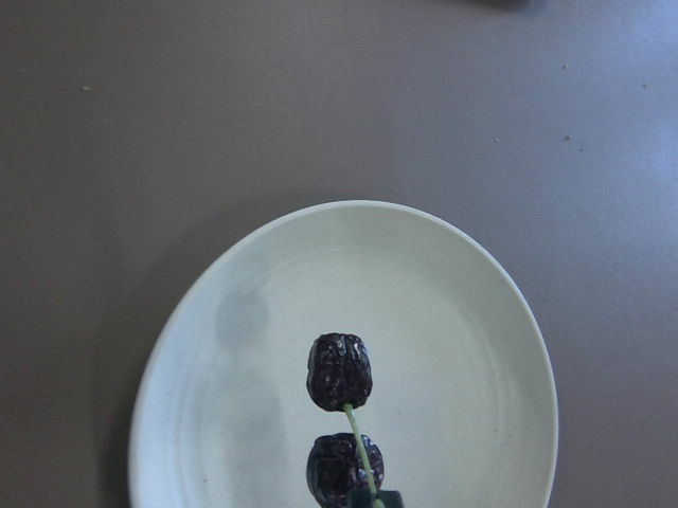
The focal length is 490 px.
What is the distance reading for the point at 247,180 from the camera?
242 millimetres

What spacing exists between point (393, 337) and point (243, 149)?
121 millimetres

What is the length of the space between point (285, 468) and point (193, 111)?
6.80 inches

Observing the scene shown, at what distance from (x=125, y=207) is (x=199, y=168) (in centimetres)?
3.8

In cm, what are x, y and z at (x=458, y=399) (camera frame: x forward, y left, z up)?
(25.6, -6.2, -7.4)

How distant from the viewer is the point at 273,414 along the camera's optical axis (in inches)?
8.82

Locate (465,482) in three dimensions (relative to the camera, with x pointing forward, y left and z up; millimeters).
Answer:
(247, -63, -113)

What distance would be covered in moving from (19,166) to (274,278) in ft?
0.384

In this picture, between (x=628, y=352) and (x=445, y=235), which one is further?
(x=628, y=352)

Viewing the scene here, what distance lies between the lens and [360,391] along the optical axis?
0.560ft

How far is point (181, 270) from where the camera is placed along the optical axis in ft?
0.735

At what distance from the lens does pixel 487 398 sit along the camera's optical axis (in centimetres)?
25.7

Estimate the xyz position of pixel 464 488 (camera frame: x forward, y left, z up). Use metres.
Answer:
(0.246, -0.062, -0.116)

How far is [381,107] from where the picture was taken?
0.278 meters

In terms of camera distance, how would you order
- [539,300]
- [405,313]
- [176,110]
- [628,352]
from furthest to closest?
[628,352] > [539,300] > [405,313] > [176,110]

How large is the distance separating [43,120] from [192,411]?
0.463 feet

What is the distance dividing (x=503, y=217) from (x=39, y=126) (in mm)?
246

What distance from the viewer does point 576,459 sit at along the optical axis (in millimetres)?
290

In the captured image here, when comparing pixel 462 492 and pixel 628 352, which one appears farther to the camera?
pixel 628 352

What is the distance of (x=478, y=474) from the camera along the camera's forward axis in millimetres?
248

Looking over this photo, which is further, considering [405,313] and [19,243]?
[405,313]

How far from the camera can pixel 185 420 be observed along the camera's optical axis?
0.206 m

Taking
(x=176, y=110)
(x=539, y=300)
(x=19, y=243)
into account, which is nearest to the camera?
(x=19, y=243)
